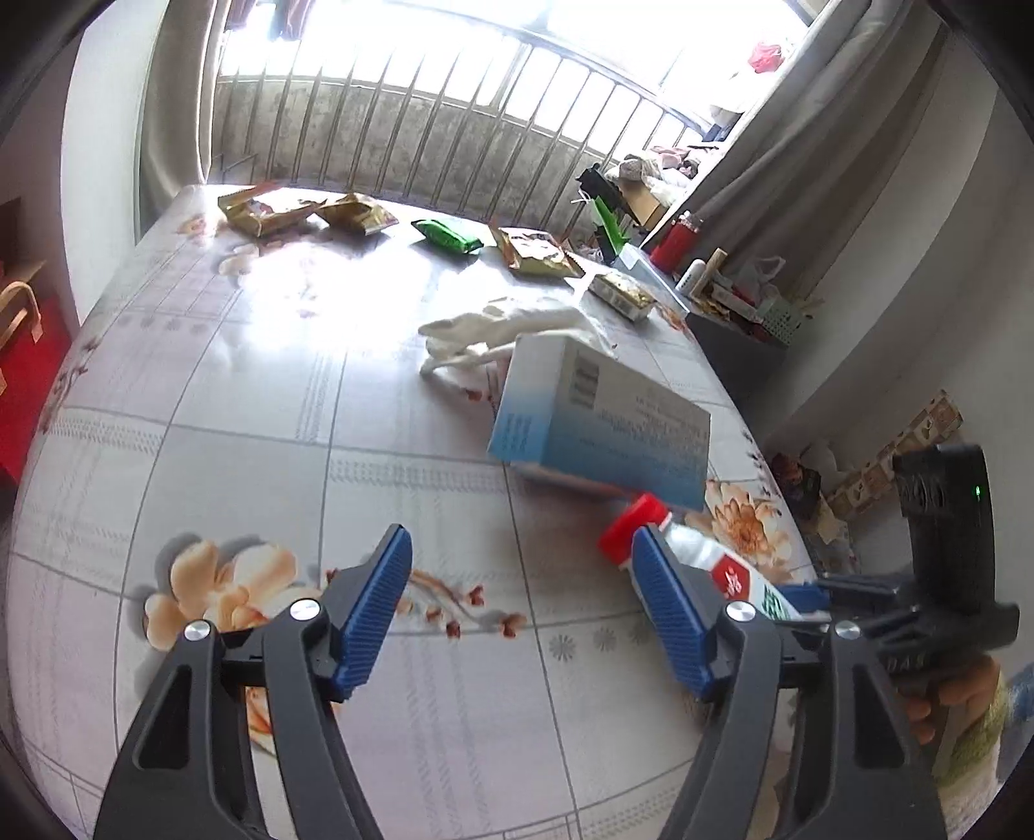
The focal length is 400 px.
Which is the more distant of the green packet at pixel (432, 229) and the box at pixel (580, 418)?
The green packet.
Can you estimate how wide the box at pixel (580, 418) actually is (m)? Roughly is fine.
0.07 m.
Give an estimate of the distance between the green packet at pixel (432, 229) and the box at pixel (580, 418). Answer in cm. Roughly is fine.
31 cm.
